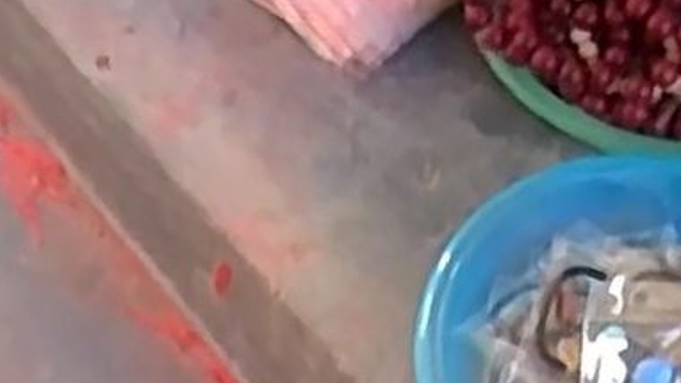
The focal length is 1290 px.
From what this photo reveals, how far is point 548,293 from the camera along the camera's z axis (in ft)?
2.108

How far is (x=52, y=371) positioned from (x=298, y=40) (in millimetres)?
288

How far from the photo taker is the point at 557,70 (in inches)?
26.65

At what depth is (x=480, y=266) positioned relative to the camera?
64.8cm

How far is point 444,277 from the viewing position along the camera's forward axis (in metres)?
0.630

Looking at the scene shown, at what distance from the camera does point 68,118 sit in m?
0.865

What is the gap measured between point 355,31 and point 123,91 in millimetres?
145

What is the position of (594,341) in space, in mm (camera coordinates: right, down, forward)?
(123, 73, 621)

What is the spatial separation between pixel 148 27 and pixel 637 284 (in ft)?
1.144

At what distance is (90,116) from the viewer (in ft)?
2.701

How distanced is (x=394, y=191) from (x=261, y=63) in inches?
4.82

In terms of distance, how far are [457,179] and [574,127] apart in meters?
0.080

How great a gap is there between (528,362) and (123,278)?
1.294ft

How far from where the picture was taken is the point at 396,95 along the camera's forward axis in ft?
2.559

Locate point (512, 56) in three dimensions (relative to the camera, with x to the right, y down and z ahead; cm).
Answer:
(9.1, -7.2, 68.5)

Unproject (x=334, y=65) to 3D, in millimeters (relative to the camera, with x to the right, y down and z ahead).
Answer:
(-4, -76, 775)

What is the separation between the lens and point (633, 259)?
0.651m

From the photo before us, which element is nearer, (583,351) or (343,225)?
(583,351)

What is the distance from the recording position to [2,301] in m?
0.909
